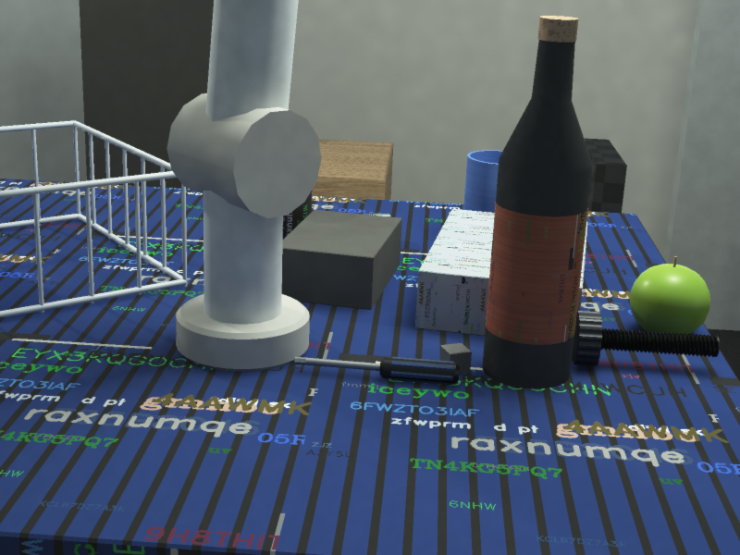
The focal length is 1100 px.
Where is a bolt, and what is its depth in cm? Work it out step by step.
Pixel: (634, 341)
Endpoints: (574, 338), (718, 338)
Size in pixels = 718 - 574 = 144 px
Real size ~ 12.8 cm
Depth = focal length * real size / size in pixels = 1100 * 12.8 / 144 = 97.8 cm
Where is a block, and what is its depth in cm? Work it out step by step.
Pixel: (457, 355)
Endpoints: (439, 358), (470, 358)
Size in pixels = 470 - 439 = 31 px
Real size ~ 2.6 cm
Depth = focal length * real size / size in pixels = 1100 * 2.6 / 31 = 92.3 cm
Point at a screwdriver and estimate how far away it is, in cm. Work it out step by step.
Pixel: (398, 368)
Endpoints: (294, 360), (458, 373)
Size in pixels = sqrt((458 - 294)**2 + (373 - 360)**2) = 165 px
Real size ~ 13.9 cm
Depth = focal length * real size / size in pixels = 1100 * 13.9 / 165 = 92.7 cm
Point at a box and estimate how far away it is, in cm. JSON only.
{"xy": [340, 258], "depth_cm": 107.1}
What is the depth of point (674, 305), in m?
1.006
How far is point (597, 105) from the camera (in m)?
3.940
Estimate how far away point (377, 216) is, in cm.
120.2
